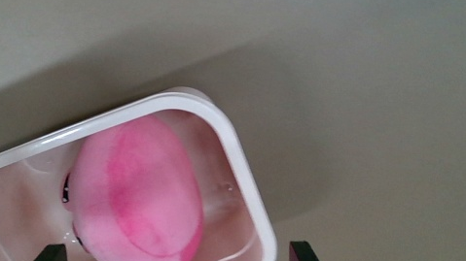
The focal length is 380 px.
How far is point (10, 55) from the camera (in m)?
0.477
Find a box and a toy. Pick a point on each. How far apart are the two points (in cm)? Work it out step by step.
Box: pixel (246, 179), depth ≈ 35.7 cm
Toy: pixel (139, 199), depth ≈ 37.4 cm
Offset across the image ≈ 10.7 cm
Depth offset = 37.4 − 35.7 = 1.7 cm
Distance = √(offset across the image² + depth offset²) = √(10.7² + 1.7²) = 10.8 cm
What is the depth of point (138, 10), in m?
0.453
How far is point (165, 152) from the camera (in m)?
0.405
